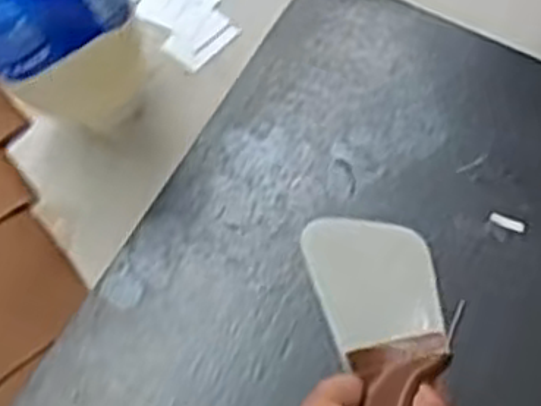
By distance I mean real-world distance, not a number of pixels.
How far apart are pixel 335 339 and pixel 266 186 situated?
81 mm

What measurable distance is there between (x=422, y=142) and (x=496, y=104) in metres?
0.04

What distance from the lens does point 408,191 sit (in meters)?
0.45

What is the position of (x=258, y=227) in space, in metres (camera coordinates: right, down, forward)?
(-0.005, 0.011, 0.456)

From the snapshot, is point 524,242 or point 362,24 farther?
point 362,24

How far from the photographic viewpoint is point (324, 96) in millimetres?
475

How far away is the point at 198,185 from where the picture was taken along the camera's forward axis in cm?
46.7

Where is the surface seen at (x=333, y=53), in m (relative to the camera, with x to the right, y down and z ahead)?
(0.031, -0.072, 0.481)

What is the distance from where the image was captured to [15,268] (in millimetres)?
485

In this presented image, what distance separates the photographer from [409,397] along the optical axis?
410 millimetres

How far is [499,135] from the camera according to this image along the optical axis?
45.5cm

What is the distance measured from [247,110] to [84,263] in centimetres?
10.6

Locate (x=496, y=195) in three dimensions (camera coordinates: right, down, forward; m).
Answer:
(0.102, -0.003, 0.446)

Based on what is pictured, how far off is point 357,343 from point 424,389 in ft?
0.11

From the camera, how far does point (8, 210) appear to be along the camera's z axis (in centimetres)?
49.5

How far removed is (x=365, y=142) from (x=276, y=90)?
5.1 centimetres

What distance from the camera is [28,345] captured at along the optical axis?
0.47 meters

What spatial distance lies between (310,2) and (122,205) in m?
0.14

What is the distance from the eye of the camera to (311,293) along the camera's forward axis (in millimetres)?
440

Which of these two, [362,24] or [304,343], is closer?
[304,343]
